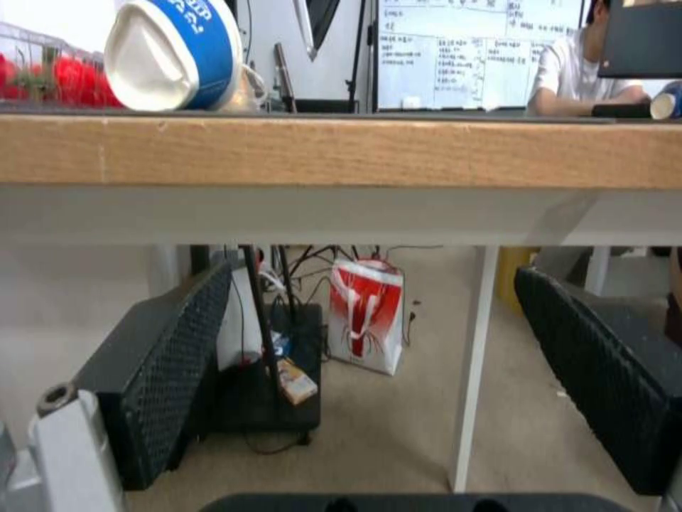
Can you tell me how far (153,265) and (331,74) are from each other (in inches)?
80.37

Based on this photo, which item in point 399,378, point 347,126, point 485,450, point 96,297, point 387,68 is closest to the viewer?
point 347,126

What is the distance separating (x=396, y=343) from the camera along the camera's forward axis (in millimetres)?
1447

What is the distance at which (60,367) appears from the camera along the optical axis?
888mm

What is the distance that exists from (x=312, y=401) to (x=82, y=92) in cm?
95.0

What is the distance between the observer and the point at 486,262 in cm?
77.2

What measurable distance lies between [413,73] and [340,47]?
55.3 centimetres

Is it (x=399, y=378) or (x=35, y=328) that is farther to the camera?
(x=399, y=378)

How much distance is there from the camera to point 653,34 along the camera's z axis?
1040 mm

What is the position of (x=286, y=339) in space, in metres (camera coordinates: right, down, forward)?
(-0.225, 0.248, 1.382)

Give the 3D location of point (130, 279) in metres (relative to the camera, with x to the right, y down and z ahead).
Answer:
(-0.526, 0.042, 0.849)

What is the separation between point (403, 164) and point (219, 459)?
1064 millimetres

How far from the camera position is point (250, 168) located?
5.77 inches

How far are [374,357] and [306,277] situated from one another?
82.0cm

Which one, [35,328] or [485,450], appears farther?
[485,450]

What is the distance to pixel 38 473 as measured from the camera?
0.178ft

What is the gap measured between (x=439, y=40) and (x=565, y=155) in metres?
2.58

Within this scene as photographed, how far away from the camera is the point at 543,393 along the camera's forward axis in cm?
129.7

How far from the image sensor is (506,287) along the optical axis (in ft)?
6.30

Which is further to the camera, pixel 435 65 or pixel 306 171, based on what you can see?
pixel 435 65

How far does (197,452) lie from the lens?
103.1cm

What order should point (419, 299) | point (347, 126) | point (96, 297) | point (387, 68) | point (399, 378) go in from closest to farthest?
point (347, 126) < point (96, 297) < point (399, 378) < point (419, 299) < point (387, 68)

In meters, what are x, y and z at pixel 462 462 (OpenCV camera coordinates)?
(0.306, 0.397, 0.887)
